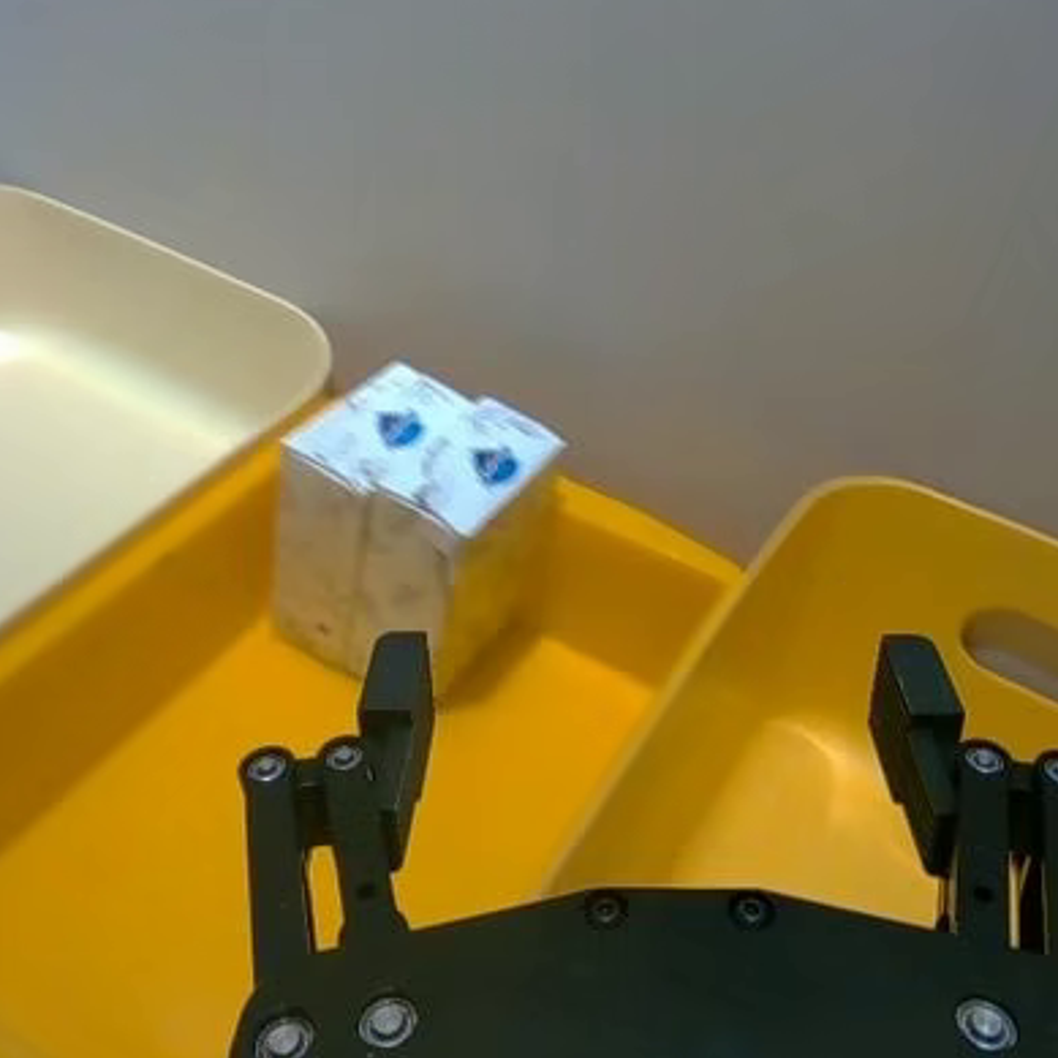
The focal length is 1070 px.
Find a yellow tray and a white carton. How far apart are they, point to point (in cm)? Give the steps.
Yellow tray: pixel (6, 877), depth ≈ 32.3 cm
White carton: pixel (387, 420), depth ≈ 35.6 cm
Gap across the image ≈ 17.9 cm
Depth gap = 35.6 − 32.3 = 3.3 cm
Distance = √(gap across the image² + depth gap²) = √(17.9² + 3.3²) = 18.2 cm
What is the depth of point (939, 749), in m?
0.152
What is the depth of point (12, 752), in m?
0.314
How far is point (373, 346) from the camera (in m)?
0.438
